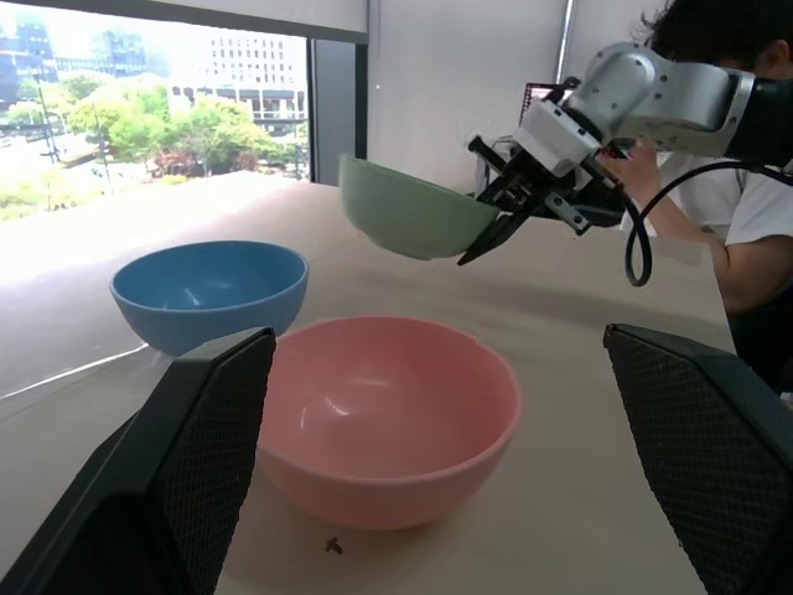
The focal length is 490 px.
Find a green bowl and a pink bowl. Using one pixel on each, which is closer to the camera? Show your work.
Green bowl: at (404, 210), depth ~ 36.5 cm
Pink bowl: at (383, 409), depth ~ 30.1 cm
Compare the depths: 30.1 < 36.5
Answer: pink bowl
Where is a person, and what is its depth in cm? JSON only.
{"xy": [742, 210], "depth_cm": 80.8}
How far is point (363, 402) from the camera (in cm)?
30.4
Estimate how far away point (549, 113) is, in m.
0.326
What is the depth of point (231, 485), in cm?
7.6
